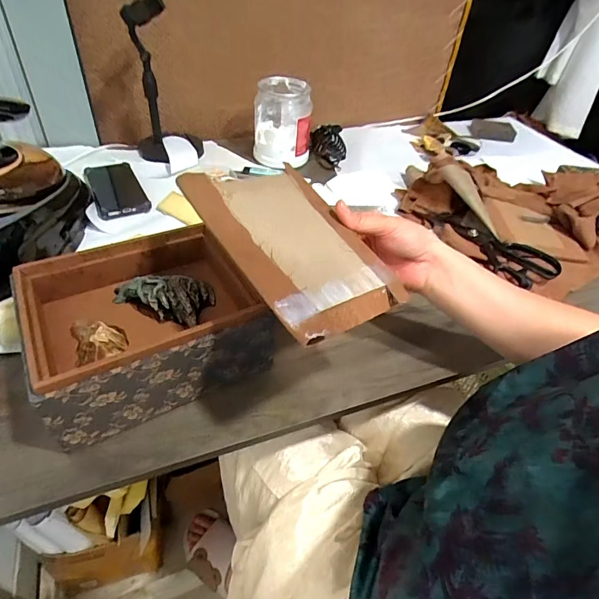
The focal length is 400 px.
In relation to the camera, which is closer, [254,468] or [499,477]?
[499,477]

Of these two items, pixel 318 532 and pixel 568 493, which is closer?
pixel 568 493

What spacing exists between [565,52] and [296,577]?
136.6 centimetres

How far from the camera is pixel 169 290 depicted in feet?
1.40

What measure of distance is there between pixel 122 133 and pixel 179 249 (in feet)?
1.89

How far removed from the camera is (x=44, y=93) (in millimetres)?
754

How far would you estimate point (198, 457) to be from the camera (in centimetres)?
37.7

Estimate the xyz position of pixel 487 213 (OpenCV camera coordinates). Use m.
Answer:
(0.322, -0.146, 0.685)

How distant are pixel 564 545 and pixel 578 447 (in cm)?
6.2

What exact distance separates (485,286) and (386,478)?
0.28 meters

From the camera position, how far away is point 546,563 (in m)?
0.20

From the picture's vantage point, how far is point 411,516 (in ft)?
1.20

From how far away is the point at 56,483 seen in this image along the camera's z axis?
350 mm

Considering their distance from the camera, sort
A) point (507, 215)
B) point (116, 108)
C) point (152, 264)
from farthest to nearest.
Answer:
point (116, 108)
point (507, 215)
point (152, 264)

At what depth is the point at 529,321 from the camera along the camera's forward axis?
421 mm

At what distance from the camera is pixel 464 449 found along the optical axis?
319mm

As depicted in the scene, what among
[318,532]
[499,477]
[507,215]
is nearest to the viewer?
[499,477]

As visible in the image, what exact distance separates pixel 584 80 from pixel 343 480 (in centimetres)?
127.4

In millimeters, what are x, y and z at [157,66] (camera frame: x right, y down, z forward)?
(-305, -498, 858)

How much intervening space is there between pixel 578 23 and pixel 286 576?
1.36m

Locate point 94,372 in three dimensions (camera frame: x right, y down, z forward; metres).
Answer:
(-0.168, 0.060, 0.327)

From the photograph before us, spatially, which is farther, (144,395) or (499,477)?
(144,395)

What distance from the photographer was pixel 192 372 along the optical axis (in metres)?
0.39
